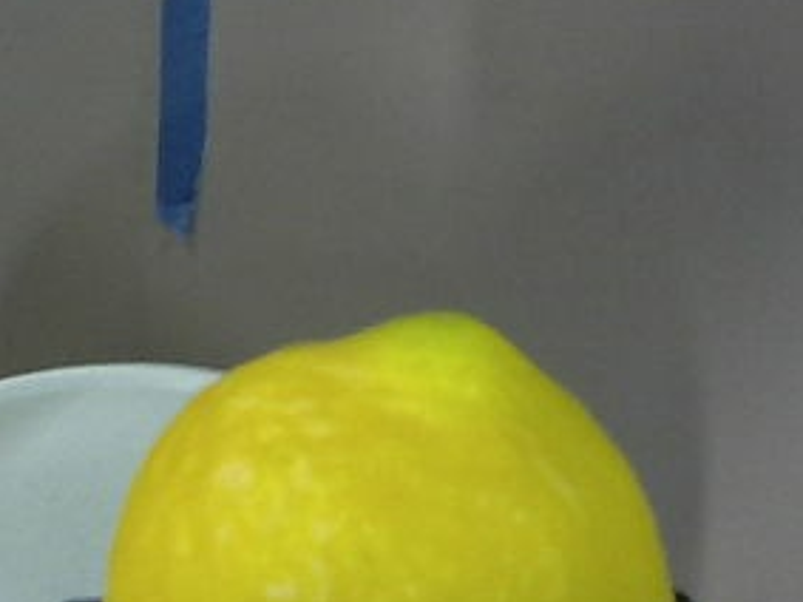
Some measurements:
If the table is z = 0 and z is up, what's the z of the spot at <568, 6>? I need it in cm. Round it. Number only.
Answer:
0
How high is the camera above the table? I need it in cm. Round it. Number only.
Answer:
27
